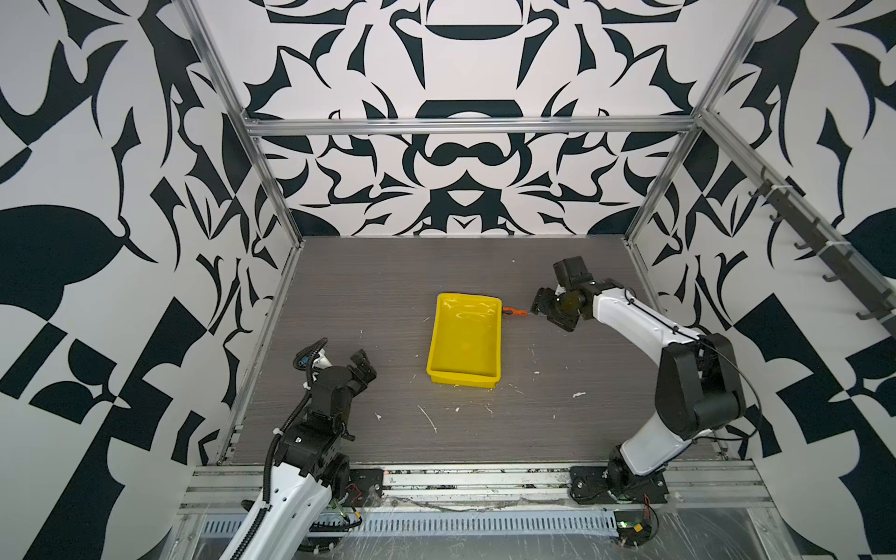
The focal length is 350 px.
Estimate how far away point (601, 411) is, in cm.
86.4
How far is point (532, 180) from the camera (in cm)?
112.1
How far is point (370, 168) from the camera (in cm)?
107.6
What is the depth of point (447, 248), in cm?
127.3
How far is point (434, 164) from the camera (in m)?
1.07
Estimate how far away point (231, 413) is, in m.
0.91
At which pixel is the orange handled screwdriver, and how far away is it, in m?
(507, 311), 1.015 m
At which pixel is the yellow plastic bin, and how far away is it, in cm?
(465, 341), 98.8 cm
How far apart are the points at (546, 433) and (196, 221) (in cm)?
93.7
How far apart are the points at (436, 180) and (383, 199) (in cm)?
19.4
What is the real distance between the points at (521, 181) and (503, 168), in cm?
7.6
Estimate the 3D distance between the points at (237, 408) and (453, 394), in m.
0.56
